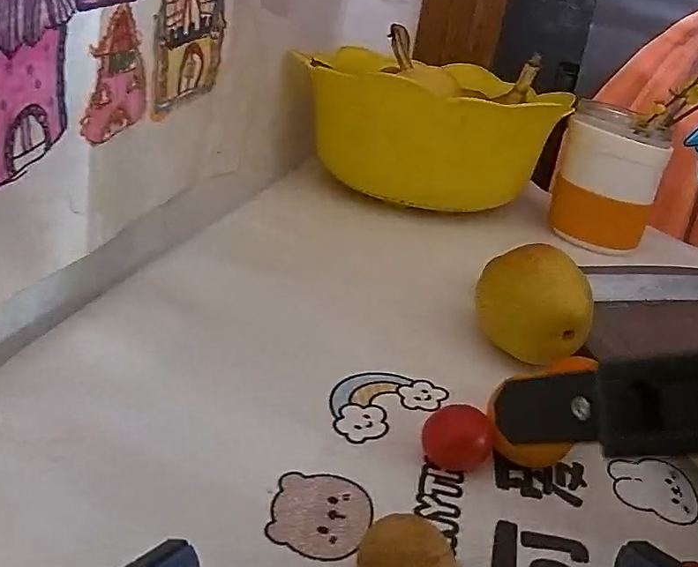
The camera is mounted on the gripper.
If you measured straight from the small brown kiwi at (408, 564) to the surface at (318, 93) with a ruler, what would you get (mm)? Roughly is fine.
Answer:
366 millimeters
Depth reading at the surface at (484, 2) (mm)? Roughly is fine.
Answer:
550 millimeters
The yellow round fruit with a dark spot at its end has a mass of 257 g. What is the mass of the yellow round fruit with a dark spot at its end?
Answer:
The mass of that yellow fruit is 257 g.
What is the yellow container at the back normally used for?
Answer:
It is normally used for holding items such as fruit.
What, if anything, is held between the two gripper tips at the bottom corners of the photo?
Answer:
Nothing is held between them
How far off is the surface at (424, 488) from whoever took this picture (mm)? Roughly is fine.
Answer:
208 millimeters
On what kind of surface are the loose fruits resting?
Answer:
A white surface with cartoon prints
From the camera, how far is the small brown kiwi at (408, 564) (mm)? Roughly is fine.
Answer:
150 millimeters
